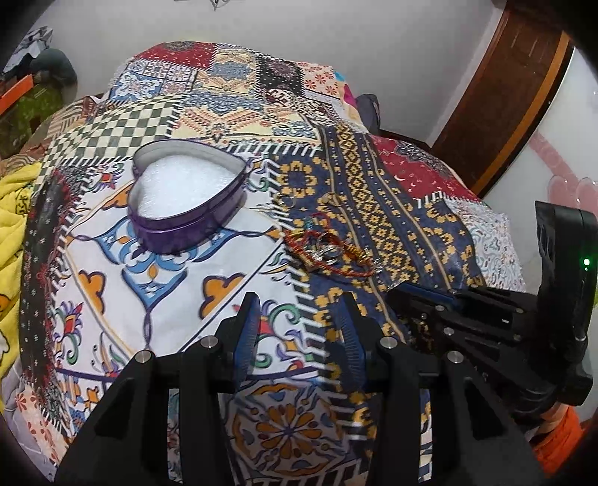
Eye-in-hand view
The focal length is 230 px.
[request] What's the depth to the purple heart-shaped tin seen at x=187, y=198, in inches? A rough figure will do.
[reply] 6in
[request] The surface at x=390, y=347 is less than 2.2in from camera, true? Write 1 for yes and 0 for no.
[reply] 0
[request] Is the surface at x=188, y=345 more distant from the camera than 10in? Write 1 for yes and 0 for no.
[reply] 0
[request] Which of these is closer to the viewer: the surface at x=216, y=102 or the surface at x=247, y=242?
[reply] the surface at x=247, y=242
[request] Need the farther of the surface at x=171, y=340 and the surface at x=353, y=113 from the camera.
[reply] the surface at x=353, y=113
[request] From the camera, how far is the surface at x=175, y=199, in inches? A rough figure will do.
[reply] 6in
